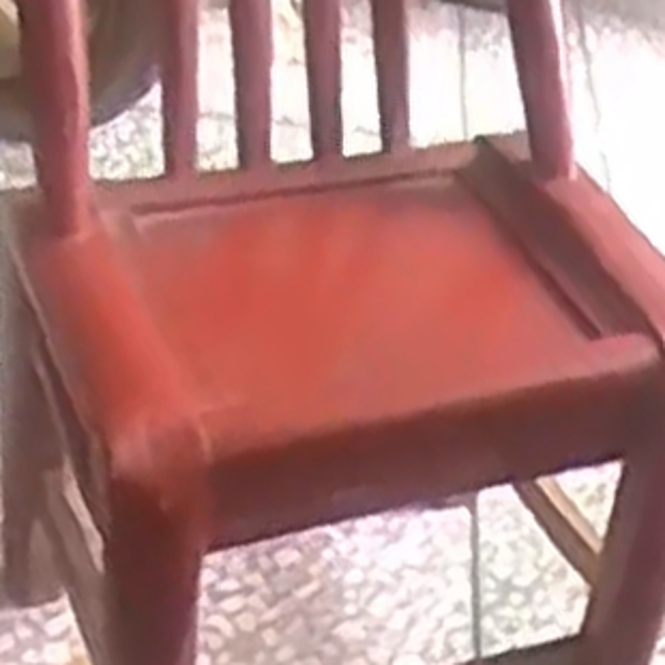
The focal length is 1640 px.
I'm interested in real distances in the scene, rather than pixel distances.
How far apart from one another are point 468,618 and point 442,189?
318 mm

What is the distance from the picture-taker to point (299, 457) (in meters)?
0.857

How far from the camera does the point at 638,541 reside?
1018 mm

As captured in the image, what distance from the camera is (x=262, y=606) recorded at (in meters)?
1.201

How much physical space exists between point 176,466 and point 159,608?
91 mm

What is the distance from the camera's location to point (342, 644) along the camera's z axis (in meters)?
1.176

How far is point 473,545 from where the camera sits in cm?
125.8

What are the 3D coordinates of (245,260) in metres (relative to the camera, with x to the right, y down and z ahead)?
(-0.056, -0.047, 1.075)

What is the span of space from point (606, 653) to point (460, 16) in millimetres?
1096

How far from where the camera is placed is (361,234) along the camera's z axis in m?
1.107

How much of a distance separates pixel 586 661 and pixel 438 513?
0.715 feet

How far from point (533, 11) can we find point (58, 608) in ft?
1.725

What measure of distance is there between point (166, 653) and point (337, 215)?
0.322m

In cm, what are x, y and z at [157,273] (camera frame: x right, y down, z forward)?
(-11.0, -3.8, 105.7)

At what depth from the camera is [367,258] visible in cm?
111.7

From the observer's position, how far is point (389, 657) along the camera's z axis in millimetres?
1168

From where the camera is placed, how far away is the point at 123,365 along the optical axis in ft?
3.339

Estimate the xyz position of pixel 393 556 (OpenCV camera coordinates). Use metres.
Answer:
(0.047, 0.167, 1.247)
